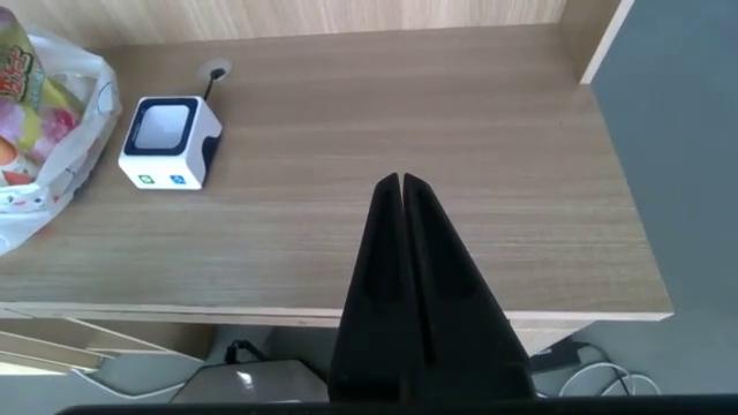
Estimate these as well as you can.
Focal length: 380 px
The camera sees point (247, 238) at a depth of 44 centimeters.
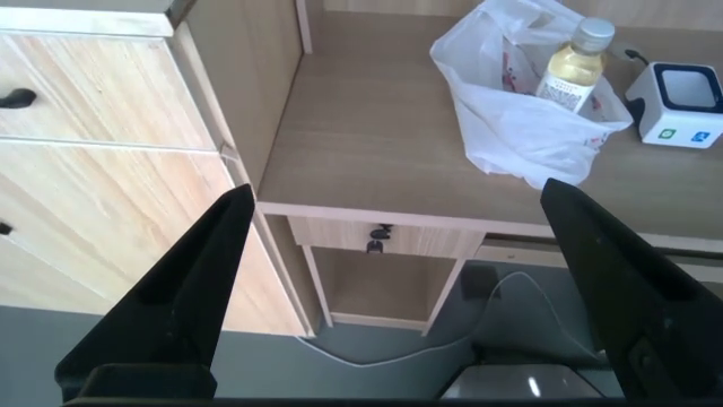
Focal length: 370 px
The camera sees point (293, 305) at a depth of 81 centimeters.
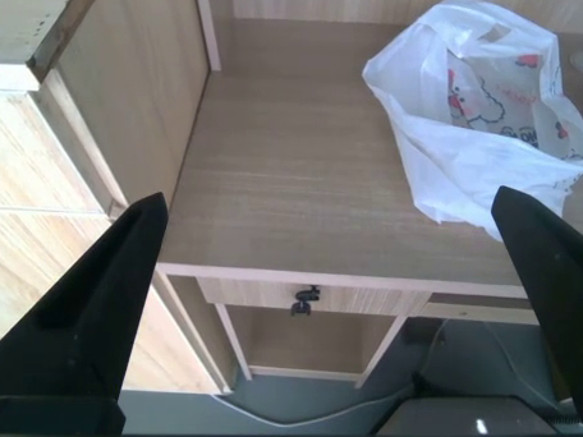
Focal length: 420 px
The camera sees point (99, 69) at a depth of 31 centimeters.
